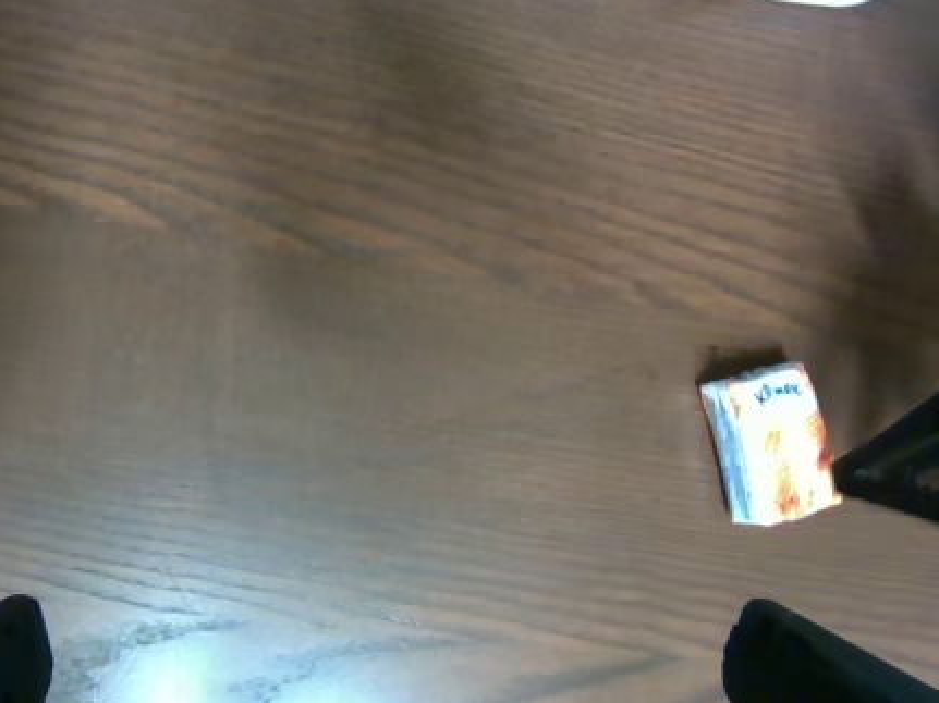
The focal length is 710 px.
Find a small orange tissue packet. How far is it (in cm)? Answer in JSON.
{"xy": [761, 405], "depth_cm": 34.5}
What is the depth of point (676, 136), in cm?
38.2
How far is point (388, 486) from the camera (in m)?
0.350
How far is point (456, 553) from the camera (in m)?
0.352
